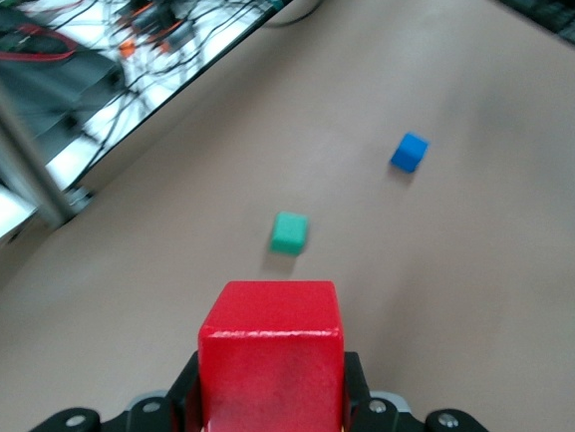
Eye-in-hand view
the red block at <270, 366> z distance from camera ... 124 millimetres
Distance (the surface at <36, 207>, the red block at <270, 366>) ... 564 millimetres
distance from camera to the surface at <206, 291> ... 591 millimetres
